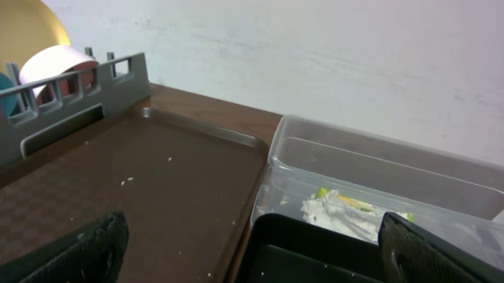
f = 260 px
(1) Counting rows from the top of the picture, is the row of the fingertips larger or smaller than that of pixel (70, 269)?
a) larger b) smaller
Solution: b
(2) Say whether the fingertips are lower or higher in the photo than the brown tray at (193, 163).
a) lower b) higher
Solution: a
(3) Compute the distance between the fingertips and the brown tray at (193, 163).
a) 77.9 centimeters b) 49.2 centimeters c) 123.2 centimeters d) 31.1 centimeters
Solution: d
